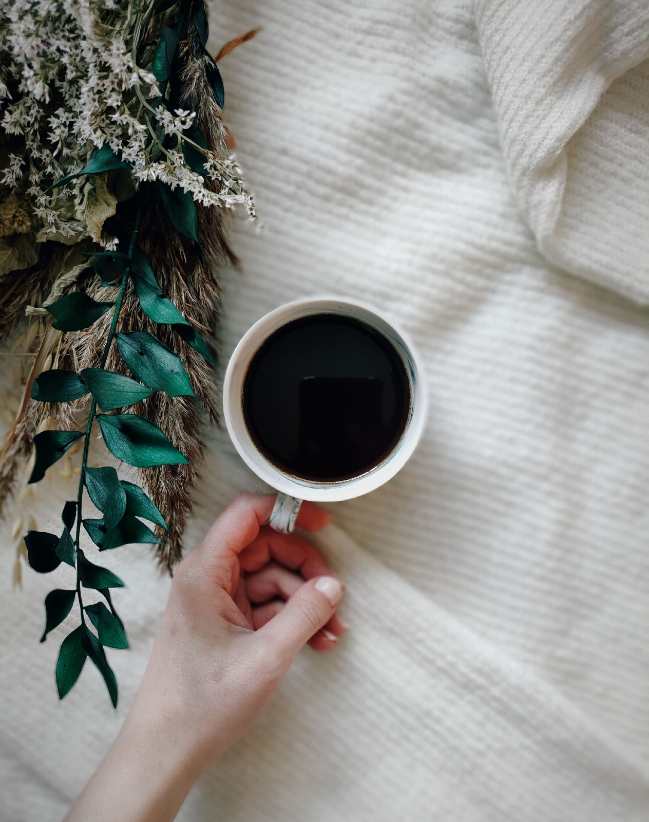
Input: Of the white ceramic mug and the green leafy stem at (119, 442), which one is farther from the camera?
Output: the white ceramic mug
Input: How long is the green leaf at (137, 442), measured along its longest visible side, in inches?
Output: around 1.6 inches
Input: 9 inches: is the white ceramic mug wider than that? Yes or no?
Output: no
Input: Confirm or deny: the green leafy stem at (119, 442) is wider than 2 inches. Yes or no?
Output: yes
